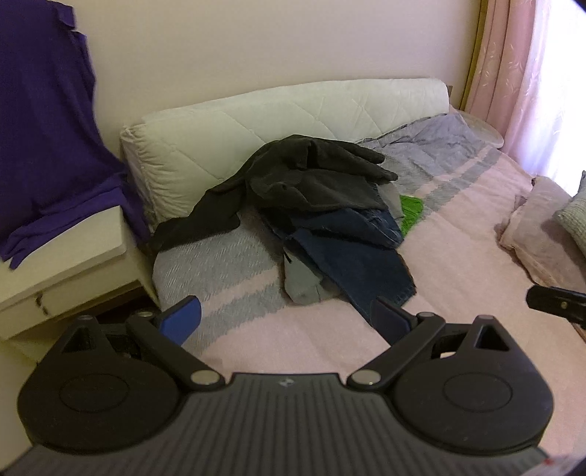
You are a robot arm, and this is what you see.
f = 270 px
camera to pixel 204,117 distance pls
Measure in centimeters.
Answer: 68 cm
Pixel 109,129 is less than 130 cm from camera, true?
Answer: yes
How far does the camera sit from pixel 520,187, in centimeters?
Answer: 95 cm
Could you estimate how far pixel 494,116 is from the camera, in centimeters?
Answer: 143 cm
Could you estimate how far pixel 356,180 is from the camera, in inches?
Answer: 25 in
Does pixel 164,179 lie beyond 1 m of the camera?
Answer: no
